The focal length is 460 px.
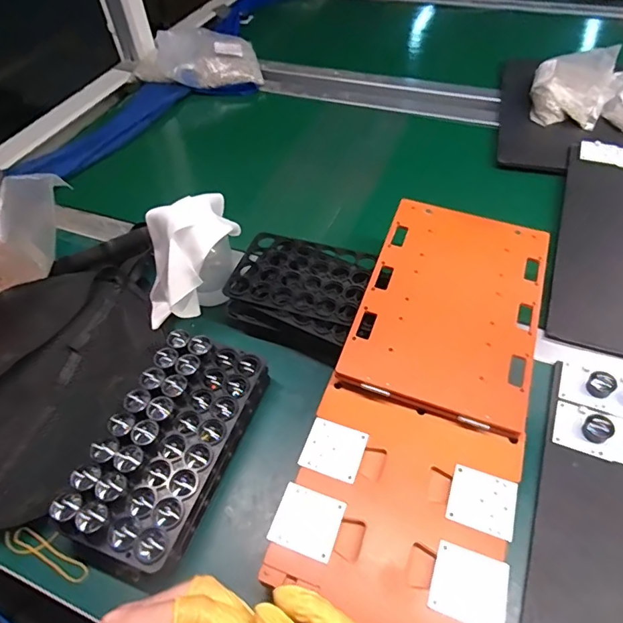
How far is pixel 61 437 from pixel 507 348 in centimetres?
42.0

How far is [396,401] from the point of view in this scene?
0.403 meters

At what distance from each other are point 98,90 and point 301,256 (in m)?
0.668

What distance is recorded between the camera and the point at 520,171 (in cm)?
65.5

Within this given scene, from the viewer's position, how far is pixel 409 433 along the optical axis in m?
0.392

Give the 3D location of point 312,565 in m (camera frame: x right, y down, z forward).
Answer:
(0.001, 0.181, 0.331)

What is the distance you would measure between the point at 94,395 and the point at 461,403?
0.350 meters

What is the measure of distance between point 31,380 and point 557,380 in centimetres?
51.0

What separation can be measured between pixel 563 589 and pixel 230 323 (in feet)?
1.237

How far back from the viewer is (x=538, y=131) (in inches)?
27.85

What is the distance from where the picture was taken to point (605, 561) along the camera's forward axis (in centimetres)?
35.1

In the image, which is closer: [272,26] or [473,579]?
[473,579]

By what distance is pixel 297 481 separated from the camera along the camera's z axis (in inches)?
14.55

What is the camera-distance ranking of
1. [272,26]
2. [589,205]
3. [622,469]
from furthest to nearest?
1. [272,26]
2. [589,205]
3. [622,469]

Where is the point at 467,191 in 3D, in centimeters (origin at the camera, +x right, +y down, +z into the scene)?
(21.5, -16.5, 64.1)

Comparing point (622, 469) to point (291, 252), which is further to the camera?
point (291, 252)

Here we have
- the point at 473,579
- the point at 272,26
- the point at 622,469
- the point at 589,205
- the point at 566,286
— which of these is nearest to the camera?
the point at 473,579

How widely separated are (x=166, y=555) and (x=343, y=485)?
140mm

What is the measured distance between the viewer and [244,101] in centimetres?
87.1

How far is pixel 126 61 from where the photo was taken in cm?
97.0

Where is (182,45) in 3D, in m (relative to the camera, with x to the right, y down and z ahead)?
(-0.246, -0.507, 0.886)

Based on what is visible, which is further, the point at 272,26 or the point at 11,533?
the point at 272,26

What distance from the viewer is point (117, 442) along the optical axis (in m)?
0.383
